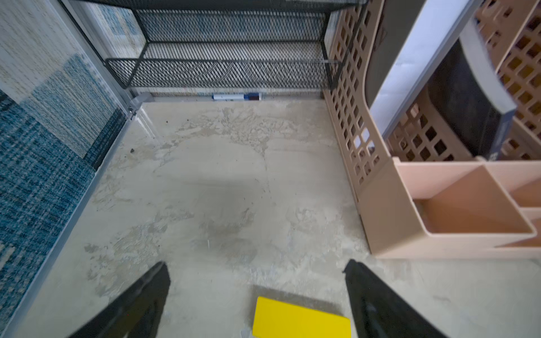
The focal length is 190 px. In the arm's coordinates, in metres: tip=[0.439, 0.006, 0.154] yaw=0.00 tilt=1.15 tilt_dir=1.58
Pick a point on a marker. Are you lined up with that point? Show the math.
Marker: pixel (235, 96)
Spot straight below the gripper: (267, 300)
Offset right in the image: about -0.067 m
Offset up in the image: about 0.348 m
Image right, in the arm's axes = (cos(yaw), sin(yaw)) = (cos(0.00), sin(0.00)) = (1.000, 0.000)
Image up, in the arm's axes = (-sin(yaw), cos(yaw)) = (0.000, 1.000)
Move = offset right * image right + offset up * image up = -0.067 * (1.000, 0.000) + 0.348 * (0.000, 1.000) = (-0.067, 0.348) m
Goal = tip + move = (0.439, 0.006) + (-0.067, 0.348) = (0.372, 0.354) m
Length of the move = sqrt((-0.067)^2 + 0.348^2) = 0.354 m
Lined up (within 0.02 m)? 0.354 >= 0.02, so no
